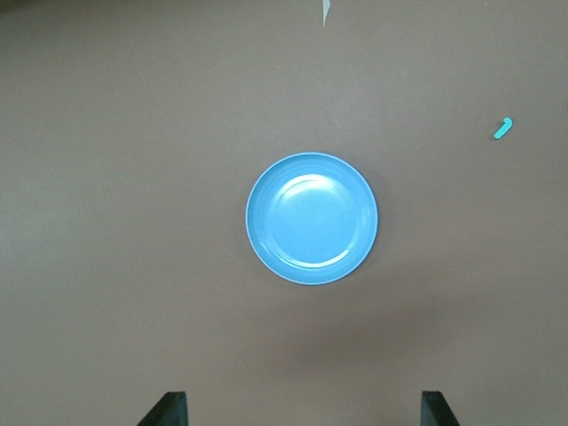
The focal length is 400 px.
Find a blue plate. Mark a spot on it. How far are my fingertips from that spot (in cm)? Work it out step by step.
Where the fingertips would meet: pixel (305, 400), depth: about 16.4 cm
Blue plate: pixel (311, 218), depth: about 61.0 cm
Ahead = object depth - fingertip depth = 61.0 - 16.4 = 44.6 cm
Right of the fingertips: about -1.9 cm
Down from the fingertips: about -11.1 cm
Straight-line distance = sqrt(ahead^2 + right^2 + down^2) = sqrt(44.6^2 + (-1.9)^2 + (-11.1)^2) = 46.0 cm
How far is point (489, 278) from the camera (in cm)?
62.3
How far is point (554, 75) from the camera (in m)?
0.572
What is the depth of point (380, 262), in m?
0.624
